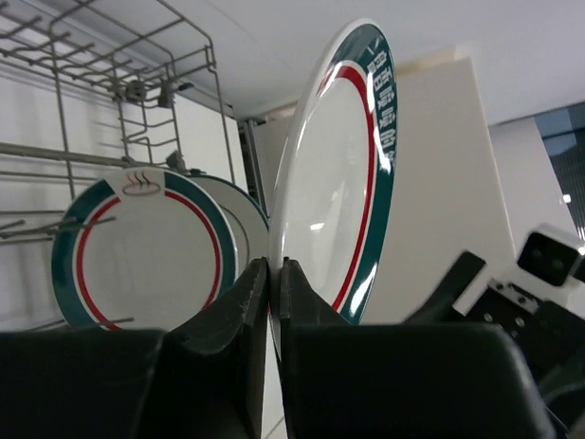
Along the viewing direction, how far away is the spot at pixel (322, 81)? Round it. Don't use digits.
Sixteen centimetres.
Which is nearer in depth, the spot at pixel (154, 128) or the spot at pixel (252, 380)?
The spot at pixel (252, 380).
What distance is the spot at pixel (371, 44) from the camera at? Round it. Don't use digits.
Eighteen centimetres.
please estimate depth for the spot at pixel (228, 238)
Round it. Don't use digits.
Thirty-seven centimetres.
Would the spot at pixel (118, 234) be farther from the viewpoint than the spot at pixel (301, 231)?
Yes.
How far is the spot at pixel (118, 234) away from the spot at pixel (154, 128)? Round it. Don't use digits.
Twenty-six centimetres.
